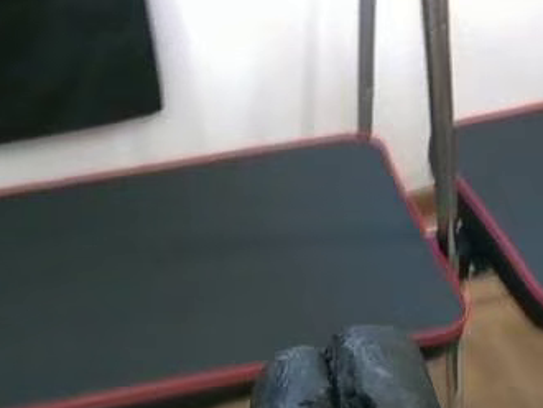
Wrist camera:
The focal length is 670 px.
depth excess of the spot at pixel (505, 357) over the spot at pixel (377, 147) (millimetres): 313
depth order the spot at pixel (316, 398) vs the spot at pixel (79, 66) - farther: spot at pixel (79, 66)
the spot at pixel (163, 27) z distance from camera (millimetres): 876
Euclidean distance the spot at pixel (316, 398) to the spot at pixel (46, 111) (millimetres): 832
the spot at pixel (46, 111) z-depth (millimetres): 848
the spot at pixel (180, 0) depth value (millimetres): 863
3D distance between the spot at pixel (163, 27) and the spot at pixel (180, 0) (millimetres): 39
